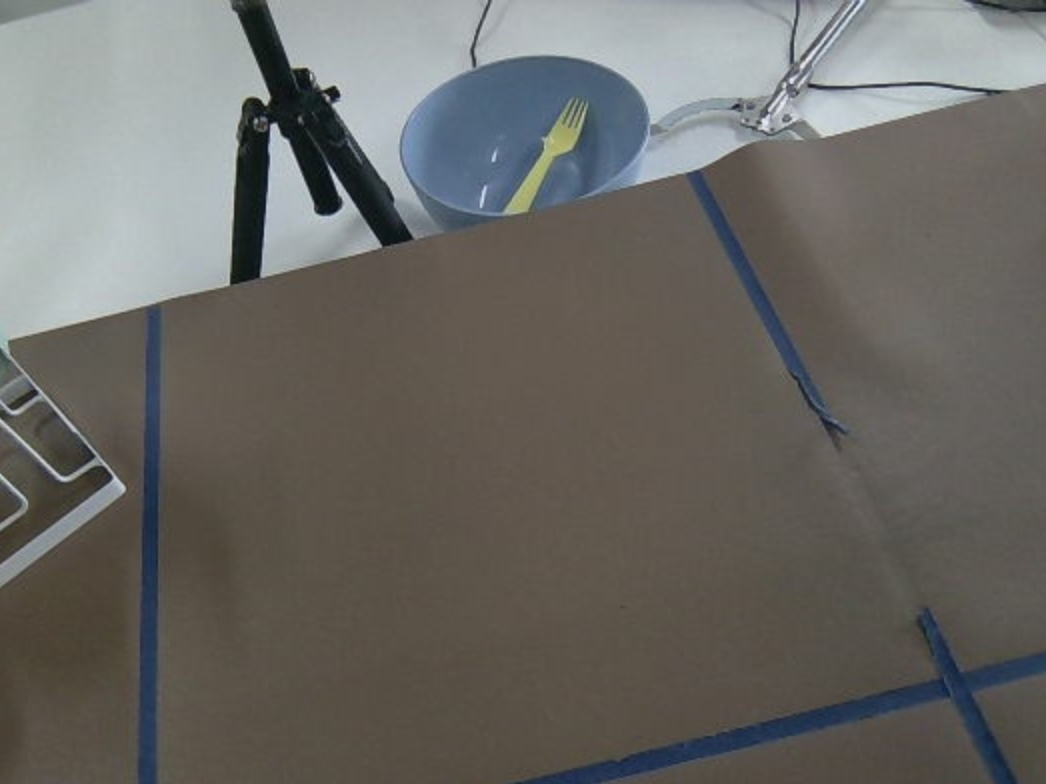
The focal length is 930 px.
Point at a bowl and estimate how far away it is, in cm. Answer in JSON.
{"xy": [473, 139], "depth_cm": 78.4}
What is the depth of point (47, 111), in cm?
100.5
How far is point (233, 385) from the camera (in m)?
0.61
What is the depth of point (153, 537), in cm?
55.6
